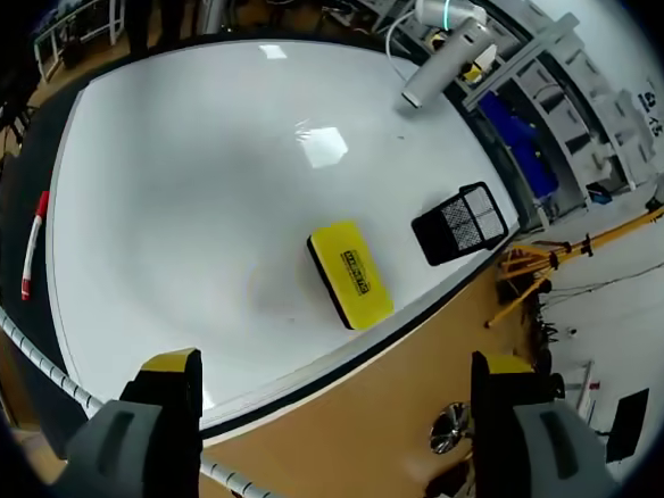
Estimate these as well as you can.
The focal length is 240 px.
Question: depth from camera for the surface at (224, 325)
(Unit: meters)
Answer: 0.201 m

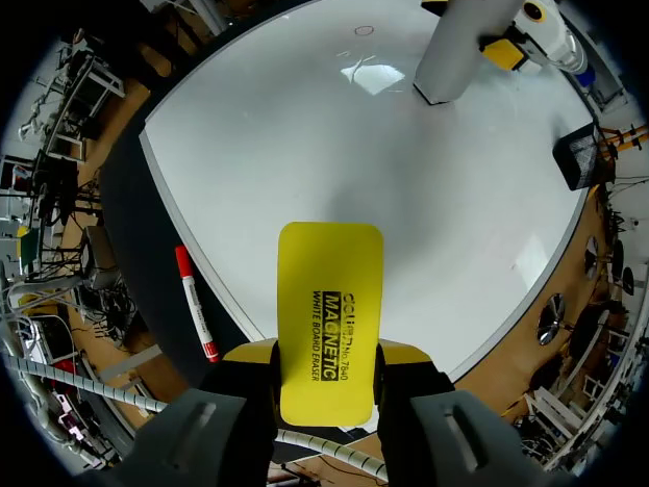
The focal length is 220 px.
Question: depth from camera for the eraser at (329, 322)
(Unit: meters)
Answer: 0.087 m

